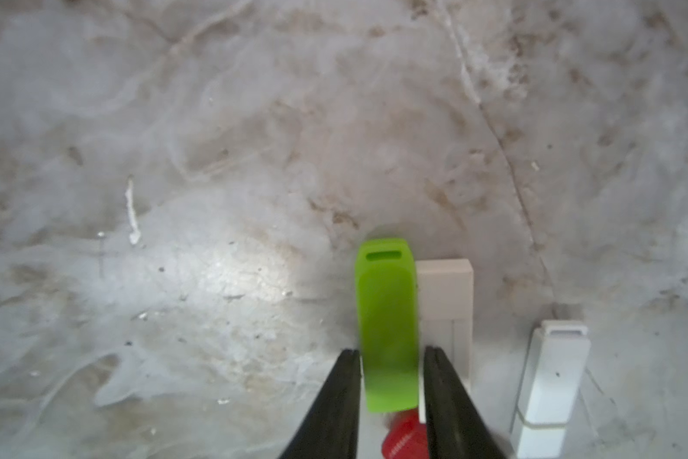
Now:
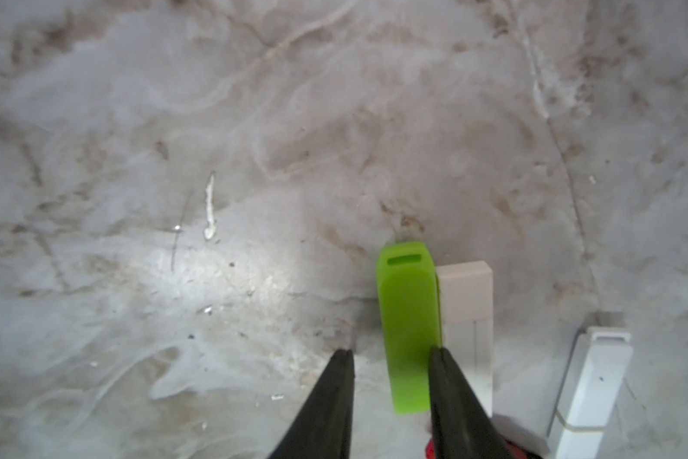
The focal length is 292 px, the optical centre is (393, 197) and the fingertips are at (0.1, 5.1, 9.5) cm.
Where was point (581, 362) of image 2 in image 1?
[536, 358]
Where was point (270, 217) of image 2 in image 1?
[195, 219]
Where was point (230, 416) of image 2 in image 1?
[179, 421]
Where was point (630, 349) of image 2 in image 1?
[588, 342]
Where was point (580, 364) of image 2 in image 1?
[536, 359]
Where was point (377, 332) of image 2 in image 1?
[320, 333]
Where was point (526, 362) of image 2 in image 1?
[482, 359]
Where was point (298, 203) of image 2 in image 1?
[222, 204]
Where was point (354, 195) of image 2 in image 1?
[280, 193]
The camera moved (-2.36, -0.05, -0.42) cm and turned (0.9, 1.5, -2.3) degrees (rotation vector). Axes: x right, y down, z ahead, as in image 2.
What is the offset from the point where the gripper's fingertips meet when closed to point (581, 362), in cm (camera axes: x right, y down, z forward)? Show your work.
Same point in image 1: (536, 358)
Lens distortion: small
Corrected for the turn = (536, 358) rotated by (-0.9, -1.5, 2.3) degrees = (521, 367)
Disparity in x = 521 - 581 = -60 px
Pixels from centre = 521 - 393 = 128 px
Depth = (focal length * move right - pixels from centre * move ahead) / disparity = (292 * (-2.36) - 128 * (-0.42)) / (-60) = (-689.12 - (-53.76)) / (-60) = -635.36 / (-60) = 10.6 cm
Right of the camera ~ 6.8 cm
Down from the camera ~ 5.6 cm
From the fingertips = (right, down, depth) - fingertips = (6.8, 5.6, 10.6) - (0.1, 5.1, 9.5) = (6.7, 0.5, 1.1) cm
Between the fingers? no
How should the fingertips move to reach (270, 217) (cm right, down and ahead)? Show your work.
Same point in image 1: (195, 219)
Lens distortion: small
Corrected for the turn = (195, 219) rotated by (-0.9, -1.5, 2.3) degrees = (183, 216)
Disparity in x = 183 - 270 = -87 px
Pixels from centre = 183 - 393 = -210 px
Depth = (focal length * move right - pixels from centre * move ahead) / disparity = (292 * (-2.36) - (-210) * (-0.42)) / (-87) = (-689.12 - 88.2) / (-87) = -777.32 / (-87) = 8.9 cm
Right of the camera = (x - centre x) * depth / focal length = (270 - 393) * 8.9 / 292 = -3.7 cm
Down from the camera = (y - centre y) * depth / focal length = (217 - 197) * 8.9 / 292 = 0.6 cm
From the fingertips = (right, down, depth) - fingertips = (-3.7, 0.6, 8.9) - (0.1, 5.1, 9.5) = (-3.8, -4.5, -0.6) cm
Between the fingers? no
